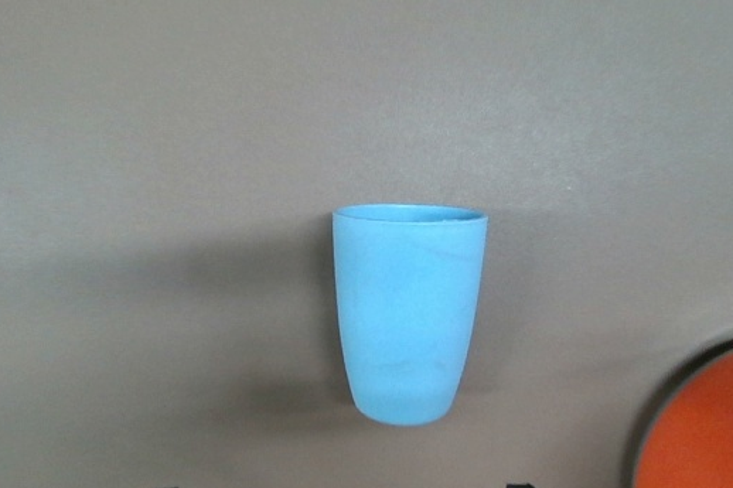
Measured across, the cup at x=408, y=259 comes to 6.8cm.
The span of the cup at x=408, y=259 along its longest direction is 11.7cm.
